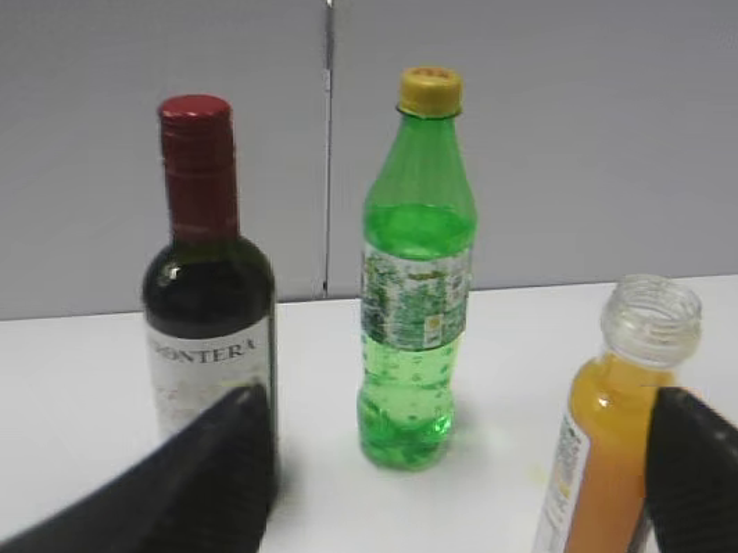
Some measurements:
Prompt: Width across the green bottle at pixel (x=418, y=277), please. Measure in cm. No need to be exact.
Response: Just about 6 cm.

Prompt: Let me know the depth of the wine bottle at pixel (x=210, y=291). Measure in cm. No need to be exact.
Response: Estimated at 32 cm.

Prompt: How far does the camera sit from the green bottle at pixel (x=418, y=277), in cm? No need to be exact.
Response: 36 cm.

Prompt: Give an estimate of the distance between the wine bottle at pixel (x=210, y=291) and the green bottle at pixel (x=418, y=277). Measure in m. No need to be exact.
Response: My estimate is 0.10 m.

